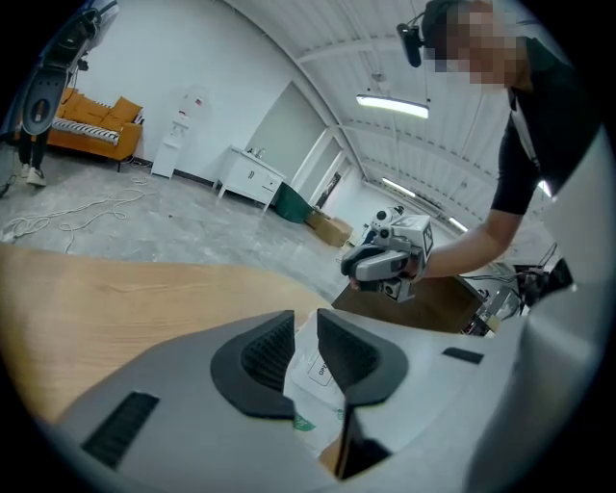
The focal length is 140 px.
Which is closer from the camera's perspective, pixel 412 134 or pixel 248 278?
pixel 248 278

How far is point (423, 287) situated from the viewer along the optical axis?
0.431 meters

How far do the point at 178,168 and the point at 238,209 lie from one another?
119.5 cm

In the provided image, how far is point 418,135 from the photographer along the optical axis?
1952mm

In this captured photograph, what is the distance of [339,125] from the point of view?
9.888 feet

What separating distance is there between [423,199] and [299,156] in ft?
12.746

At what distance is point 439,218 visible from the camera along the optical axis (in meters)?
3.664

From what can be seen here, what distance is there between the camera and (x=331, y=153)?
3.819 meters

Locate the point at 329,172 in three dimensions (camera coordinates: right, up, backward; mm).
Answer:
(757, 2129, -4219)

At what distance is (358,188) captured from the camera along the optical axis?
4901 mm

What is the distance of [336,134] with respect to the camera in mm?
3333

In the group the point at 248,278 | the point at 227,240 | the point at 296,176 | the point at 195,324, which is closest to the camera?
the point at 195,324

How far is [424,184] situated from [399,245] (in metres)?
4.687

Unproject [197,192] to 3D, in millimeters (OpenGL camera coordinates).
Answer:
(-1482, 682, -1682)

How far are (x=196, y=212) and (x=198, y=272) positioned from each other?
142.1 centimetres

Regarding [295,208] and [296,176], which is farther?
[296,176]

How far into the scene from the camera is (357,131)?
3093mm
